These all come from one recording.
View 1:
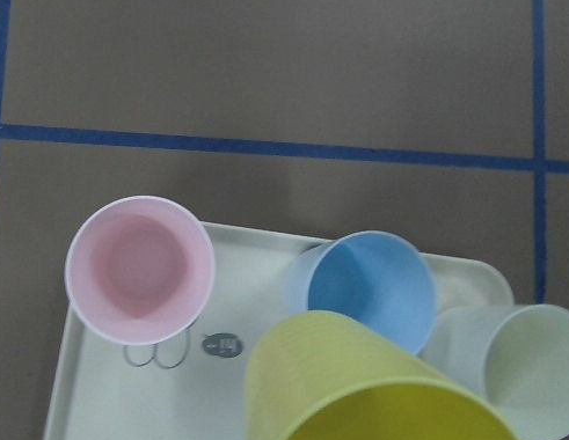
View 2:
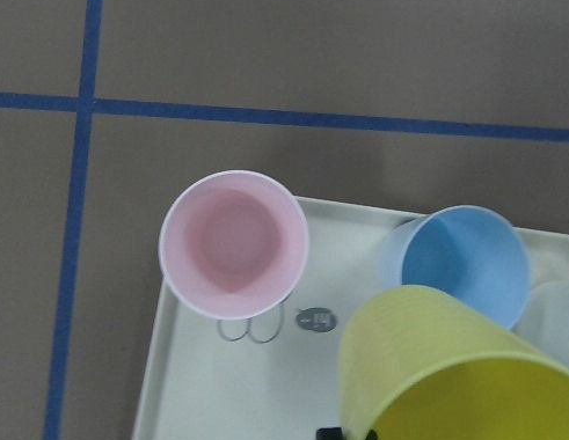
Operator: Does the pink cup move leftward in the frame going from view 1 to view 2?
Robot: No.
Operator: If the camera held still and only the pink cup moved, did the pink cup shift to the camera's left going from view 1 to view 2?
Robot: No.
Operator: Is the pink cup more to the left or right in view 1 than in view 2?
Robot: Left.
